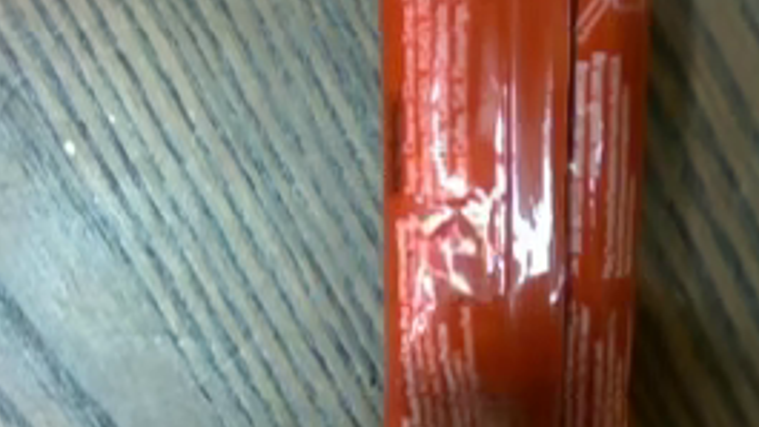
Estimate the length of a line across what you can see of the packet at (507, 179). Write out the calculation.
True size ≈ 2.6 cm
Opposite edges: (385, 179), (637, 181)
Size in the image = sqrt((637 - 385)^2 + (181 - 179)^2) = 252 px
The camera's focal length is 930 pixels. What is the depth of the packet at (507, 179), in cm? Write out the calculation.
Distance = focal length * true size / size in the image = 930 * 2.6 / 252 = 9.6 cm
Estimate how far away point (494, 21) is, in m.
0.09
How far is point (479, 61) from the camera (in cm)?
9.1
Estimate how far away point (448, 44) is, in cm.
9.2
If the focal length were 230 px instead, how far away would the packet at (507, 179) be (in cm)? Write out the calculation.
Distance = focal length * true size / size in the image = 230 * 2.6 / 252 = 2.4 cm
